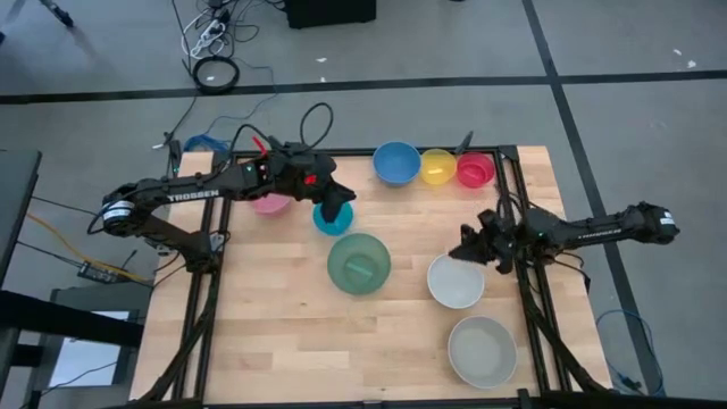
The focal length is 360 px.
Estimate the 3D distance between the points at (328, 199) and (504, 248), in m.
0.387
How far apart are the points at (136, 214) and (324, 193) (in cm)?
36.4
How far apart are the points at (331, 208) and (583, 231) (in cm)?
58.4
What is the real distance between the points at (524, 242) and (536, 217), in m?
0.088
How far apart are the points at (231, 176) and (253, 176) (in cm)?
4.4
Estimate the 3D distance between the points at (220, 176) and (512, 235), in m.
0.656
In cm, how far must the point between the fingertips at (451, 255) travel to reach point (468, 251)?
3.9
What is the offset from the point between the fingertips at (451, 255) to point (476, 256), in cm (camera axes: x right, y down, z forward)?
5.7, 0.2, -0.5
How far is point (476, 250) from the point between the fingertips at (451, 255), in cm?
5.7
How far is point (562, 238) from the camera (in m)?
0.843
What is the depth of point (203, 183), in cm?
70.0
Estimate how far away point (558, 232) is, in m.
0.851
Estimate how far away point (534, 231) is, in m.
0.783
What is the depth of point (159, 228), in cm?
77.8
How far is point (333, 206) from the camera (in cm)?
75.8
